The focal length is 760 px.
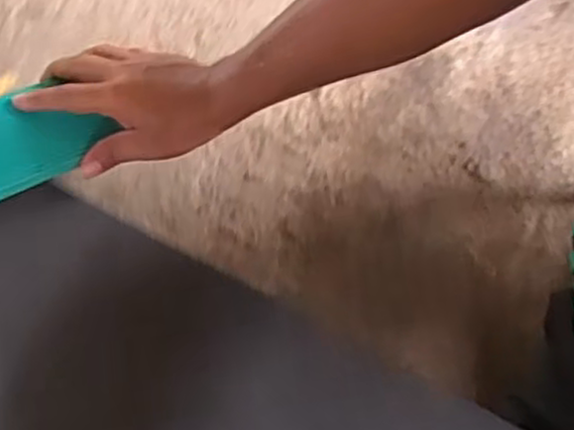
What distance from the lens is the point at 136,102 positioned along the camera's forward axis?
578 mm

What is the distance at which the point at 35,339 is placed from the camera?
2.005 feet

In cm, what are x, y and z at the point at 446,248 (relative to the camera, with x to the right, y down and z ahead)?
(14.2, 2.9, 71.9)

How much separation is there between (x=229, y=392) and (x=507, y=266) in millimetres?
274

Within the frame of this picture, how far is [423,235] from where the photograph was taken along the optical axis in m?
0.722

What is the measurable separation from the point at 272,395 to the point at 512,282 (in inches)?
9.31

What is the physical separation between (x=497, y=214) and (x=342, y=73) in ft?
0.806

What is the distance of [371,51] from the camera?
548 mm

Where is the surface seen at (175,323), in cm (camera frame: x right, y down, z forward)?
(-9.6, 9.2, 64.9)

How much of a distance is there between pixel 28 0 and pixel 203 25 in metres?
0.184

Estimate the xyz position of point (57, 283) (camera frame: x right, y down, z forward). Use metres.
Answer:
(-0.193, 0.058, 0.625)

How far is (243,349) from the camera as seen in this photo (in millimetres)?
653

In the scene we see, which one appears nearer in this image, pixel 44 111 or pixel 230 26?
pixel 44 111

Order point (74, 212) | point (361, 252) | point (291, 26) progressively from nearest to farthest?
point (291, 26)
point (74, 212)
point (361, 252)

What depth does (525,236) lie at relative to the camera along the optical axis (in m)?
0.728

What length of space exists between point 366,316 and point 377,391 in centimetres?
6.5

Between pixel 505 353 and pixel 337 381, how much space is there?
14.2cm

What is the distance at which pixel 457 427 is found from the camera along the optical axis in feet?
2.098

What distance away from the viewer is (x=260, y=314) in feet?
2.189

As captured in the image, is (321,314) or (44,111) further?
(321,314)

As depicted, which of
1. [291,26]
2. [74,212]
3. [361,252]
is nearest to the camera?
[291,26]

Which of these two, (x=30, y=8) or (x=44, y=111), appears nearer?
(x=44, y=111)

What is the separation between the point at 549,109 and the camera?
30.37 inches
